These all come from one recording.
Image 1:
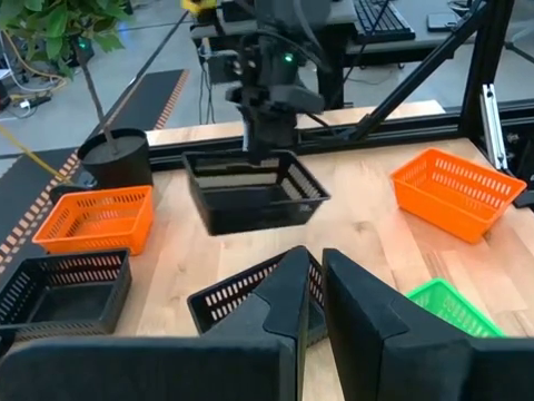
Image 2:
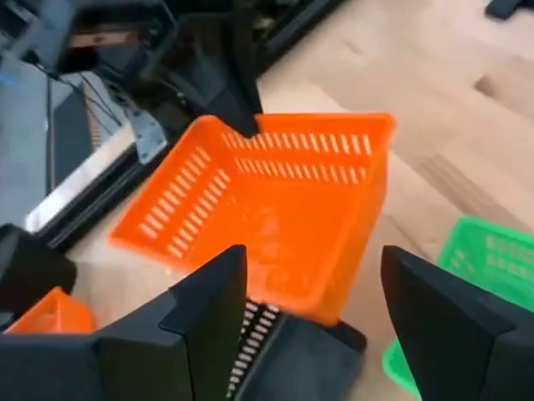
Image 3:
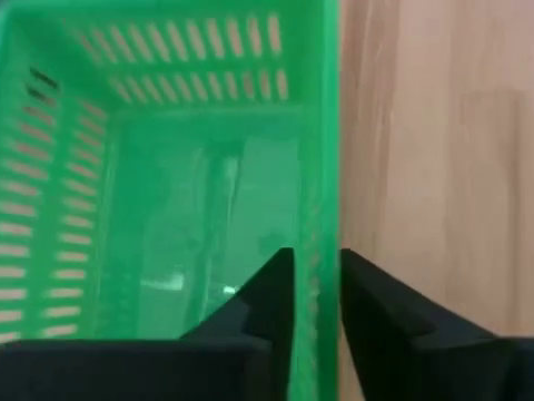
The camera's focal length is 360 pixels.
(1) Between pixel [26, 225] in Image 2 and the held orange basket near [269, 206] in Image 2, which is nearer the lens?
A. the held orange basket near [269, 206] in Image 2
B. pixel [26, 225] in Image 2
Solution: A
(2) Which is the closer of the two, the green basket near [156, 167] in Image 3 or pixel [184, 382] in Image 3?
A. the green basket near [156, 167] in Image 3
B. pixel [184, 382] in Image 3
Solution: B
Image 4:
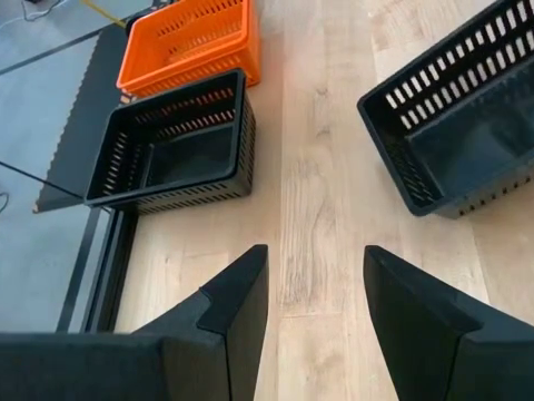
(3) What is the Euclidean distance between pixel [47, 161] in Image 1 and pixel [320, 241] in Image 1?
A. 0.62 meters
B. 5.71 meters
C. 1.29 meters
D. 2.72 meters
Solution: D
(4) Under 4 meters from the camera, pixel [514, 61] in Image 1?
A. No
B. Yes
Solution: B
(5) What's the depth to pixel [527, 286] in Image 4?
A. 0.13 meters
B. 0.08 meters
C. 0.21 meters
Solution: C
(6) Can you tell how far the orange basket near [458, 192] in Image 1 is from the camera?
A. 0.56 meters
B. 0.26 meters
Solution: A
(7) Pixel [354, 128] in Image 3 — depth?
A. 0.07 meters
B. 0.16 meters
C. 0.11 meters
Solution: B
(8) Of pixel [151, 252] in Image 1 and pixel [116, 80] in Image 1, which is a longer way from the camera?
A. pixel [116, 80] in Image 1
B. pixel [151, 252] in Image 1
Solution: A
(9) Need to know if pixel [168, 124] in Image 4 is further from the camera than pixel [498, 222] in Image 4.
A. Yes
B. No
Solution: A
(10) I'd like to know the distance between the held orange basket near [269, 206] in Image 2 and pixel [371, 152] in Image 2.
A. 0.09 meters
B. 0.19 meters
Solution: A
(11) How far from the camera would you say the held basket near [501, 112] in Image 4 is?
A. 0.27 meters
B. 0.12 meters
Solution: A
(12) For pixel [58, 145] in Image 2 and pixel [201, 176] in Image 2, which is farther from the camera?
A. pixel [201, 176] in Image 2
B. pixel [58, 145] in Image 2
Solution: B
